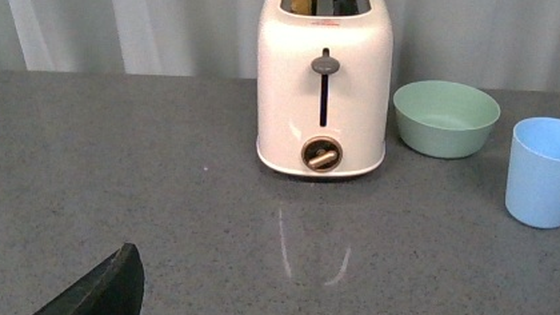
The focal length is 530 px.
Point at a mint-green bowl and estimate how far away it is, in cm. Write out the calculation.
Pixel: (446, 116)
Opposite edges: (396, 119), (498, 119)
Apparent size = 498 - 396 = 102 px
True size ≈ 11.7 cm
Distance from the camera = focal length · true size / apparent size = 530 · 11.7 / 102 = 60.8 cm
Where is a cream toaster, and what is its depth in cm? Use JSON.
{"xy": [323, 78], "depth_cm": 47.3}
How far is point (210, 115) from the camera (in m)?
0.681
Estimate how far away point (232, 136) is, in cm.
63.2
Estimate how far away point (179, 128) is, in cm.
64.7
